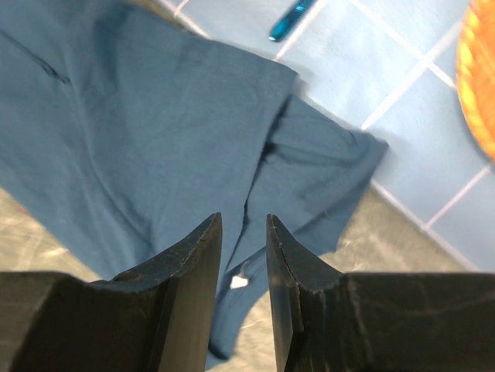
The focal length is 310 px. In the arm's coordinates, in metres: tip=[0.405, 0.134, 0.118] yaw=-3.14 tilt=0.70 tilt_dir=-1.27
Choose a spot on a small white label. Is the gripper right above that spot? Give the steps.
Small white label: pixel (237, 282)
Spot straight below the gripper: (277, 182)
Gap right in the picture: about -0.035 m
Gap up in the picture: about -0.094 m
Picture right, in the arm's axes = (cos(yaw), sin(yaw)) = (cos(-3.14), sin(-3.14)) = (-1.000, -0.002)
Picture up, in the arm's axes = (-sin(yaw), cos(yaw)) = (0.002, -1.000)
Move = gap right * picture right + gap up * picture up = -0.035 * (-1.000, -0.002) + (-0.094) * (0.002, -1.000) = (0.035, 0.094) m
New position = tip + move = (0.405, 0.134) + (0.035, 0.094) = (0.440, 0.228) m
Length of the move = sqrt(0.035^2 + 0.094^2) = 0.100 m
Lined up (within 0.02 m)? 0.100 >= 0.02, so no
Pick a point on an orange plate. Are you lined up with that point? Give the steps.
Orange plate: pixel (476, 43)
Spot straight below the gripper: (277, 182)
Gap right in the picture: about 0.120 m
Gap up in the picture: about 0.094 m
Picture right, in the arm's axes = (cos(yaw), sin(yaw)) = (cos(-3.14), sin(-3.14)) = (-1.000, -0.002)
Picture up, in the arm's axes = (-sin(yaw), cos(yaw)) = (0.002, -1.000)
Move = gap right * picture right + gap up * picture up = 0.120 * (-1.000, -0.002) + 0.094 * (0.002, -1.000) = (-0.120, -0.094) m
New position = tip + move = (0.405, 0.134) + (-0.120, -0.094) = (0.285, 0.040) m
Length of the move = sqrt((-0.120)^2 + (-0.094)^2) = 0.152 m
Lined up (within 0.02 m)? 0.152 >= 0.02, so no
